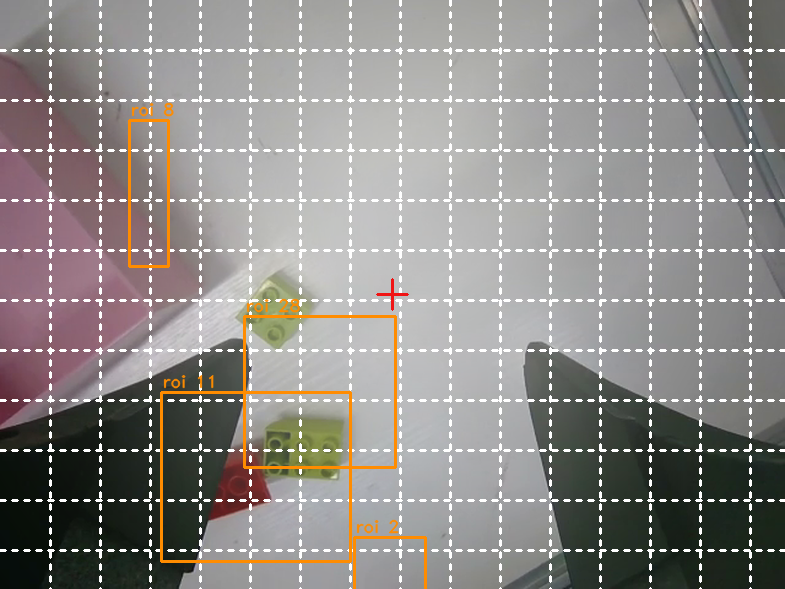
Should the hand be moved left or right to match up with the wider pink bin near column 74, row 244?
Left.
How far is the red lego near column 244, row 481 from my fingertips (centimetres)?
About 19.9 centimetres.
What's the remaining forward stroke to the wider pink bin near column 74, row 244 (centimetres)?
About 12.0 centimetres.
